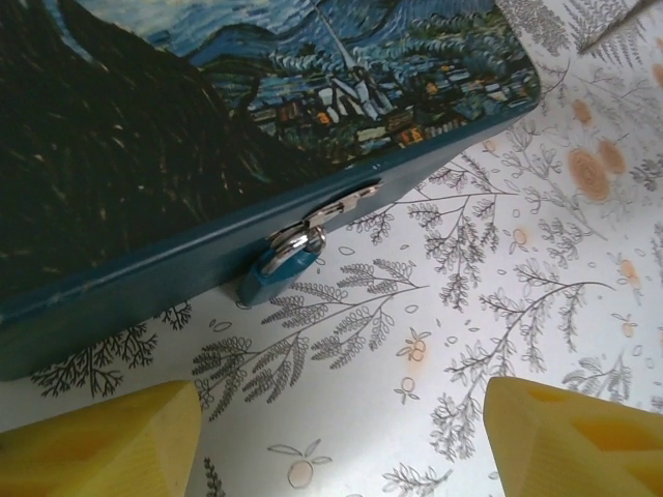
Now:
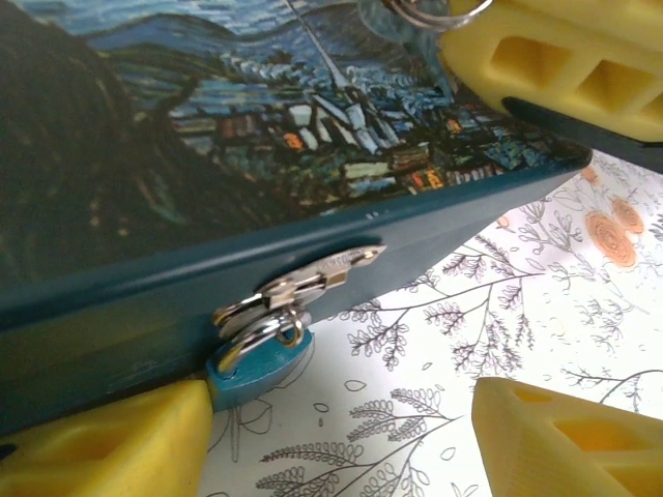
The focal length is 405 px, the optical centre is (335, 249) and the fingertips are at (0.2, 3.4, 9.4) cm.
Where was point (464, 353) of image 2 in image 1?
[436, 243]
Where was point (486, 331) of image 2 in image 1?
[457, 230]
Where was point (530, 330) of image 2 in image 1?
[496, 236]
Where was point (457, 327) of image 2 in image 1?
[433, 223]
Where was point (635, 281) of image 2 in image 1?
[602, 212]
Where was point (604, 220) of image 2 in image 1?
[587, 157]
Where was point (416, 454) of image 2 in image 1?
[387, 304]
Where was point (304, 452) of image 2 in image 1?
[304, 288]
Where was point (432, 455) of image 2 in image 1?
[399, 307]
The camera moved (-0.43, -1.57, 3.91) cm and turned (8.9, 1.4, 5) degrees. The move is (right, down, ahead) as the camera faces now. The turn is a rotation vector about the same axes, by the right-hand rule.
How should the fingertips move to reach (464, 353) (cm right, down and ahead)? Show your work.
Same point in image 1: (436, 243)
Lens distortion: small
Without the rotation = (436, 243) rotated by (-8.9, -1.4, -5) degrees = (428, 298)
Parallax in y = 298 - 353 = -55 px
Pixels from centre = 298 - 249 = 49 px
Depth = (focal length * move down - pixels from centre * move ahead) / parallax = (405 * (-1.57) - 49 * 3.91) / (-55) = (-635.85 - 191.59) / (-55) = -827.44 / (-55) = 15.0 cm
Right of the camera = (x - centre x) * depth / focal length = (464 - 335) * 15.0 / 405 = 4.8 cm
Down from the camera = (y - centre y) * depth / focal length = (353 - 249) * 15.0 / 405 = 3.9 cm
Offset = (right, down, depth) - fingertips = (4.8, 3.9, 15.0) - (0.2, 3.4, 9.4) = (4.6, 0.5, 5.6) cm
Between the fingers? no
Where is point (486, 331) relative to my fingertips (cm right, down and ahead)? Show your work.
Same point in image 1: (457, 230)
Lens distortion: small
Without the rotation = (457, 230) rotated by (-8.9, -1.4, -5) degrees = (447, 283)
Parallax in y = 283 - 331 = -48 px
Pixels from centre = 283 - 249 = 34 px
Depth = (focal length * move down - pixels from centre * move ahead) / parallax = (405 * (-1.57) - 34 * 3.91) / (-48) = (-635.85 - 132.94) / (-48) = -768.79 / (-48) = 16.0 cm
Right of the camera = (x - centre x) * depth / focal length = (486 - 335) * 16.0 / 405 = 6.0 cm
Down from the camera = (y - centre y) * depth / focal length = (331 - 249) * 16.0 / 405 = 3.2 cm
Offset = (right, down, depth) - fingertips = (6.0, 3.2, 16.0) - (0.2, 3.4, 9.4) = (5.8, -0.2, 6.6) cm
Between the fingers? no
